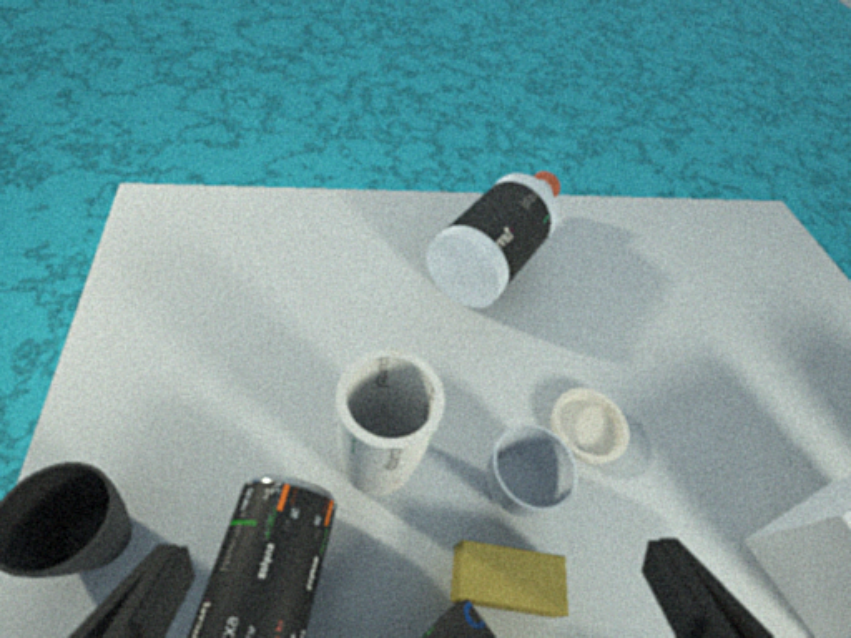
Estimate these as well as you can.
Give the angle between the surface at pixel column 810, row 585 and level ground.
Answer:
90 deg
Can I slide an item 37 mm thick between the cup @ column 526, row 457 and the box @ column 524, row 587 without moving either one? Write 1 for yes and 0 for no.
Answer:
0
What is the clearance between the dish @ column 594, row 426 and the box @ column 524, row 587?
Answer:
70 mm
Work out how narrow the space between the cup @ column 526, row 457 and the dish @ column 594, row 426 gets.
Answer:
20 mm
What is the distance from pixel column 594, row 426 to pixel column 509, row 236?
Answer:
156 mm
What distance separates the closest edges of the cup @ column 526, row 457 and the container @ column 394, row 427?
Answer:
42 mm
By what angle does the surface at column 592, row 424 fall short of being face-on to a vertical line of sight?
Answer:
0 deg
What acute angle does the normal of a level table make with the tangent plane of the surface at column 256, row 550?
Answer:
81 deg
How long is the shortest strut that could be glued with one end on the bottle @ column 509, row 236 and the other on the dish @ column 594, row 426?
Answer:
88 mm
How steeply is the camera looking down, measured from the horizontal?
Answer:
54 deg
